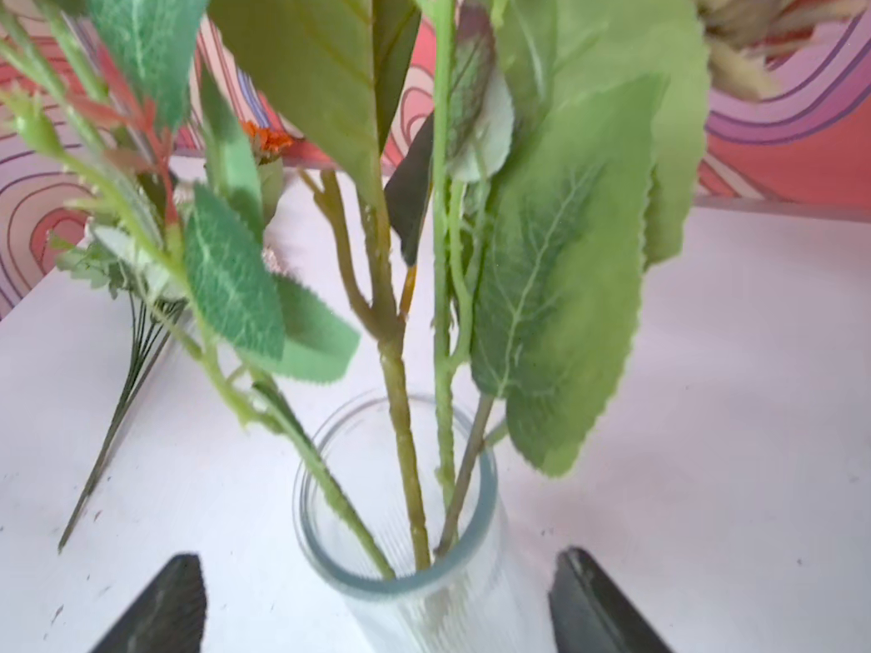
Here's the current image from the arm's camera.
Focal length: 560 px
If someone denied that the leaf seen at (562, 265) is farther from the camera than the vase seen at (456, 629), would they be wrong or right? right
Trimming the picture strip by strip from its bottom, does the vase survive longer than the leaf? no
